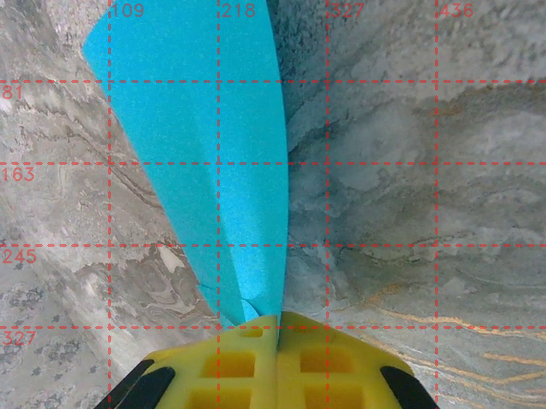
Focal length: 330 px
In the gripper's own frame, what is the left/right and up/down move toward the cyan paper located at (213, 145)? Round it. 0.02 meters to the left, 0.04 meters up
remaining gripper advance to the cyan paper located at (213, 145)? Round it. 0.04 meters
